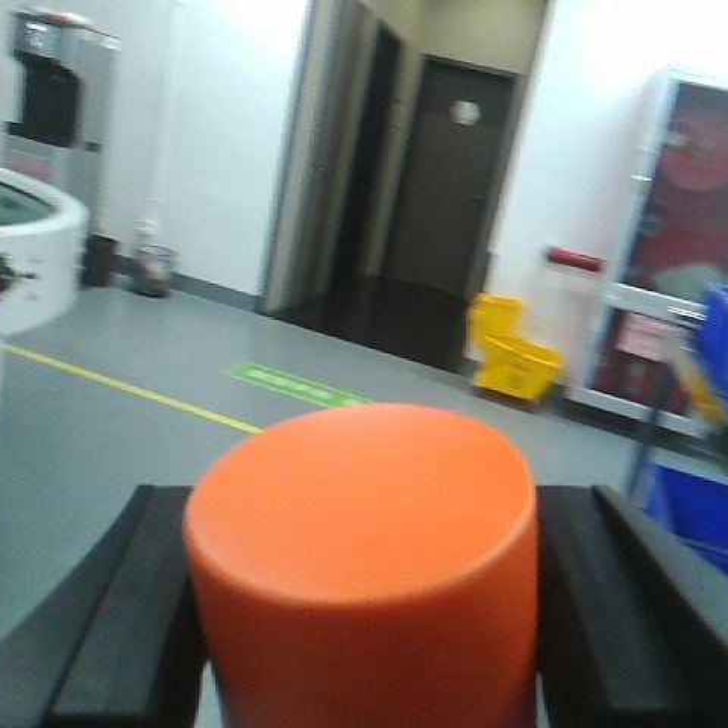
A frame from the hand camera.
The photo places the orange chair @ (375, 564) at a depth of 8 centimetres.
